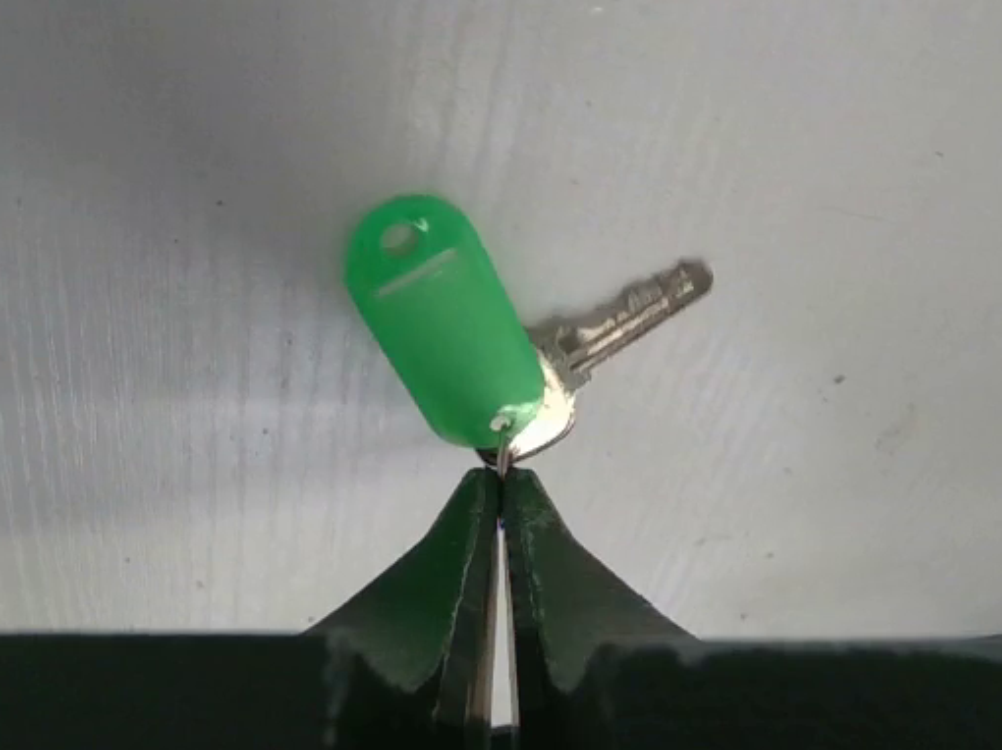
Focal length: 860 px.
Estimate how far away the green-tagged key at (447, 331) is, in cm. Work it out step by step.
Real span ≈ 4.1 cm
Edge pixels: (384, 204), (502, 441)
Span in the image = √((502 − 384)² + (441 − 204)²) = 265 px
Distance = focal length × real span / span in the image = 860 × 4.1 / 265 = 13.3 cm
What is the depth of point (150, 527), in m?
0.154
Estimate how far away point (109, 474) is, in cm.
14.3
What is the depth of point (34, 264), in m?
0.115
